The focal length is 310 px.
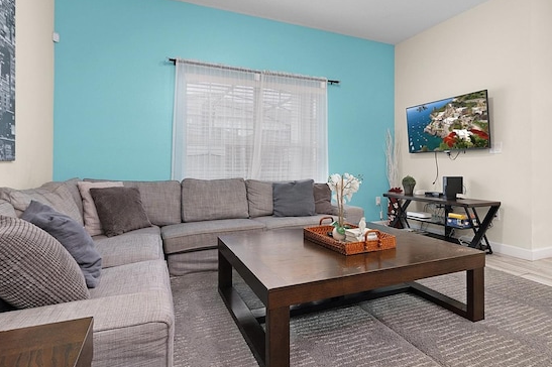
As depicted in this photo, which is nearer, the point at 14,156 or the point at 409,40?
the point at 14,156

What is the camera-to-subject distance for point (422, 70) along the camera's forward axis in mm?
4180

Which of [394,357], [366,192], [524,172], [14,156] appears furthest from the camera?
[366,192]

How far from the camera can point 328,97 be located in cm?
420

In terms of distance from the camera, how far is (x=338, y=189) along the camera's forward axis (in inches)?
76.8

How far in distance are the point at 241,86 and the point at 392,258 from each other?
9.05 ft

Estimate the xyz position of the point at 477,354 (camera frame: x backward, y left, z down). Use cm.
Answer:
(-150, -98, 83)

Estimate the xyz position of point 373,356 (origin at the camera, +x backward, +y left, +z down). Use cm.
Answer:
(-151, -48, 84)

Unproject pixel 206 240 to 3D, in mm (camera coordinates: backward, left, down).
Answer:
(-2640, 596, 485)

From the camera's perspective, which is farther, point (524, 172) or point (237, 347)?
point (524, 172)

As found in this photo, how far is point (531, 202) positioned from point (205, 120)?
11.5ft

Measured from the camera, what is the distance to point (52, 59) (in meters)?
2.96

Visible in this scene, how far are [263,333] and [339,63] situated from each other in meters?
3.73

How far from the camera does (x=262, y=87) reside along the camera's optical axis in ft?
12.4

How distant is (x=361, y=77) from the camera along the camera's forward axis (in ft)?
14.5

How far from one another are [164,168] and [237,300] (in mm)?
1979

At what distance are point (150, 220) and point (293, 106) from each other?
7.20 ft

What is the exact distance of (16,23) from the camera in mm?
2133

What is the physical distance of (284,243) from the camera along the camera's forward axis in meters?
2.04

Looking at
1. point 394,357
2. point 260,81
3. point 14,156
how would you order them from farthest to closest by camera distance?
1. point 260,81
2. point 14,156
3. point 394,357

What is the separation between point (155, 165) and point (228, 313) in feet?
6.76

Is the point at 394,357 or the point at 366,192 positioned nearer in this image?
the point at 394,357

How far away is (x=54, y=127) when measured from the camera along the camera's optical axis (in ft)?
9.96
